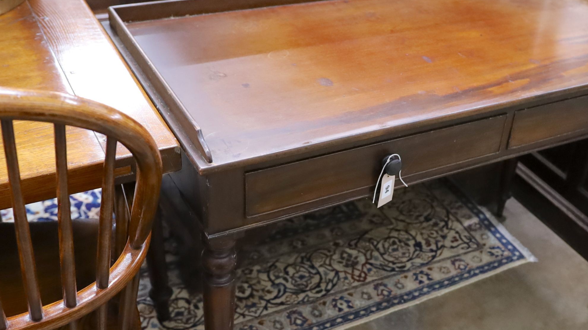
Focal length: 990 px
Query: Find the depth of the wooden table seen at (x=391, y=96). I need it in feet. Round it. Reply in plain English.
Result: 6 feet or so.
